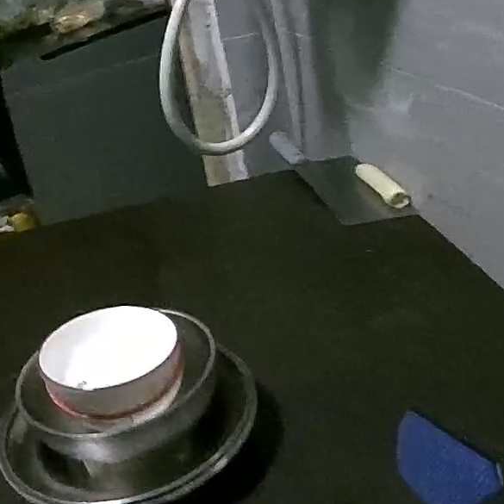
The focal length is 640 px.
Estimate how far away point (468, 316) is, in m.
0.457
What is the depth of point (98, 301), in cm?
58.6
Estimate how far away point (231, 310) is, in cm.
53.2
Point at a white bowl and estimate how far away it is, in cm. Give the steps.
Location: (107, 361)
Edges: (41, 375), (179, 349)
Apparent size = √((179 - 41)² + (375 - 349)²) = 140 px
Real size ≈ 8.3 cm
Distance from the camera = focal length · real size / apparent size = 640 · 8.3 / 140 = 37.9 cm
